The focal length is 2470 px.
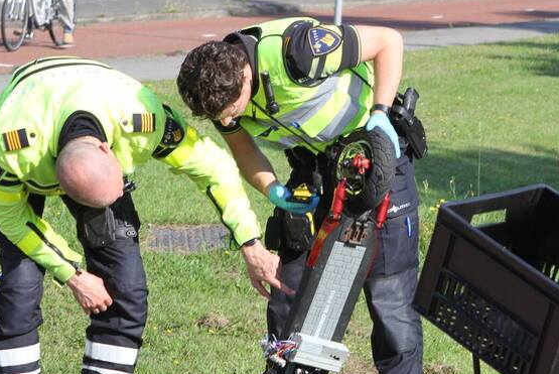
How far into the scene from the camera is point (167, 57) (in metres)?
29.7

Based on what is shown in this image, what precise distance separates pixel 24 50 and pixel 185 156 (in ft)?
73.3

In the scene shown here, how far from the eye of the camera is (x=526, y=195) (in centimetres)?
692

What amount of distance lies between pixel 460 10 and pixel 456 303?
123ft

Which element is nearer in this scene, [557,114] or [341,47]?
[341,47]

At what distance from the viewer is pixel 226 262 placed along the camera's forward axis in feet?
46.9

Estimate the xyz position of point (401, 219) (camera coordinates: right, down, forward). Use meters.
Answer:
(0.44, 0.12, 8.84)

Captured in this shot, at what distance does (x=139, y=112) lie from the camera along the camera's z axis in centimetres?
841

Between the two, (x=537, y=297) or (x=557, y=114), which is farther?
(x=557, y=114)

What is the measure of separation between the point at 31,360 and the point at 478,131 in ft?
44.4

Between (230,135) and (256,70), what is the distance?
575mm

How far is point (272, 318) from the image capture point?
9.18 meters

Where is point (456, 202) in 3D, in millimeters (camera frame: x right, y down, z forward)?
(460, 39, 6415)

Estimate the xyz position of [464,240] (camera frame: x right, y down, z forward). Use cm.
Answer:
(47, 13, 621)

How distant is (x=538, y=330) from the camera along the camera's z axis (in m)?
5.82

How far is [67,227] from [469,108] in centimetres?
1018

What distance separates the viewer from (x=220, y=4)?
133 feet

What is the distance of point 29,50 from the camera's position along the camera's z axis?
3070 cm

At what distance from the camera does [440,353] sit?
11660 millimetres

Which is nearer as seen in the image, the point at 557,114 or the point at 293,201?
the point at 293,201

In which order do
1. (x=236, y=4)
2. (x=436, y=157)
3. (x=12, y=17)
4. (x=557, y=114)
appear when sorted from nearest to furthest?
(x=436, y=157), (x=557, y=114), (x=12, y=17), (x=236, y=4)

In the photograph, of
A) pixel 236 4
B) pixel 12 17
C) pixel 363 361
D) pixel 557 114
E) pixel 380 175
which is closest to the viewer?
pixel 380 175

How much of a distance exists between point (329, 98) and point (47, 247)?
112 centimetres
